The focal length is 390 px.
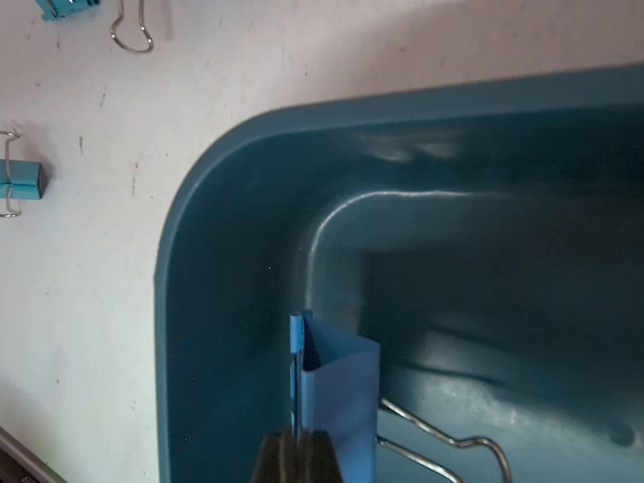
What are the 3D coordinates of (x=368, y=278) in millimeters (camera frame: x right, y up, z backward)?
(17, -13, -149)

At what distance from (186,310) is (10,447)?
0.33 meters

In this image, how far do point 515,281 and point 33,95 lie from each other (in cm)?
31.4

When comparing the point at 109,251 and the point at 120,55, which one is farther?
the point at 109,251

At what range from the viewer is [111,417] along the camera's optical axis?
0.25 m

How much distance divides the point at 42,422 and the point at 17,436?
5.4 centimetres

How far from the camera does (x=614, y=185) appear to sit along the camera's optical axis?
11.1 cm

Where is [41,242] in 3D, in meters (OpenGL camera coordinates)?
(-0.203, -0.001, -0.273)

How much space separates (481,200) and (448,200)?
0.01m

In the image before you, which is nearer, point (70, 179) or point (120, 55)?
point (120, 55)

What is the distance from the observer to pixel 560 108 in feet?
0.21

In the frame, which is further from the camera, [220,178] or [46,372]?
[46,372]

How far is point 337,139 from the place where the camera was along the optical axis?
0.09m

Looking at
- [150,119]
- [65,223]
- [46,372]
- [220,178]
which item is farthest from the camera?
[46,372]

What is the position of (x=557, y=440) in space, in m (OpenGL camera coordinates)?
(0.073, -0.057, -0.125)

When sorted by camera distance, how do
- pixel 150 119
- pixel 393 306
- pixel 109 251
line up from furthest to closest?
pixel 109 251 > pixel 150 119 > pixel 393 306

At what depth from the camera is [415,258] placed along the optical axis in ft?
0.46

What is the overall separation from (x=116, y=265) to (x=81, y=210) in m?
0.05

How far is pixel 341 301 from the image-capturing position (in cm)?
15.5

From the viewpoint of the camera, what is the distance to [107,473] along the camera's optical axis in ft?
0.84

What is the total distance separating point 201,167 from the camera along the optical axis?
4.06 inches

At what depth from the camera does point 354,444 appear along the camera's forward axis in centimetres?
12.8
